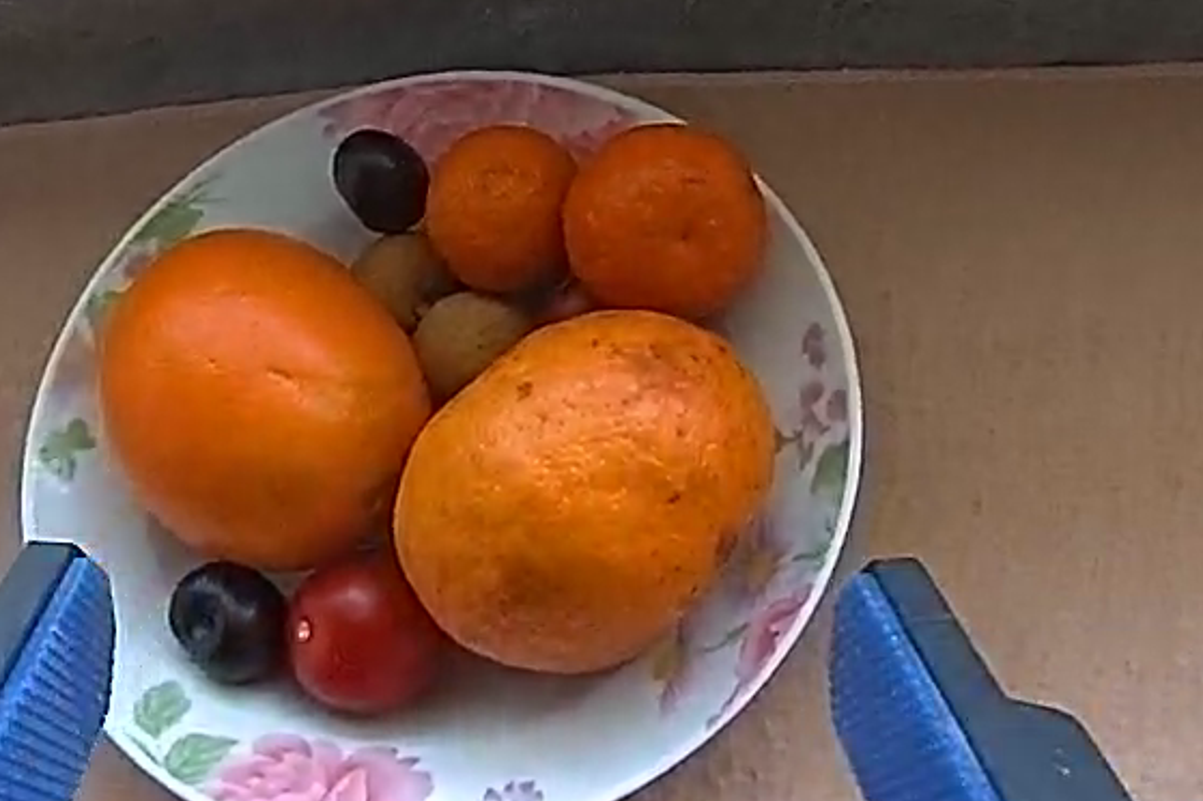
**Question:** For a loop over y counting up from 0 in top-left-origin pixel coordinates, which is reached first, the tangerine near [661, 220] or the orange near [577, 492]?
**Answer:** The tangerine.

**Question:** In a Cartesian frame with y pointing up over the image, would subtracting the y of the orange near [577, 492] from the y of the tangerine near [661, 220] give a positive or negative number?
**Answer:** Positive.

